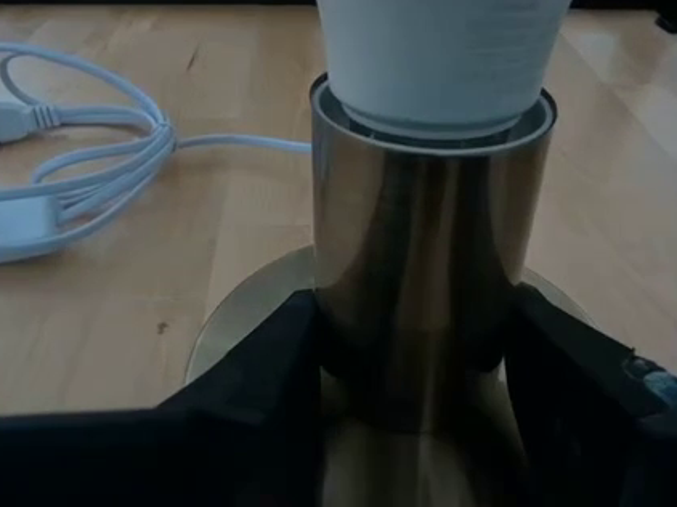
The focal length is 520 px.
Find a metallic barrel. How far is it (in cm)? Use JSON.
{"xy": [424, 202], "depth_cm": 7.1}
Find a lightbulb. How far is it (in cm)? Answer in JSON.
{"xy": [443, 0], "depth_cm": 5.8}
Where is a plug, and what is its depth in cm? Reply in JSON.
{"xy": [12, 121], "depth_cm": 28.5}
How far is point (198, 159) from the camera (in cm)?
28.5
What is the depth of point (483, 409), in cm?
9.7
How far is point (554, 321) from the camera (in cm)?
8.7
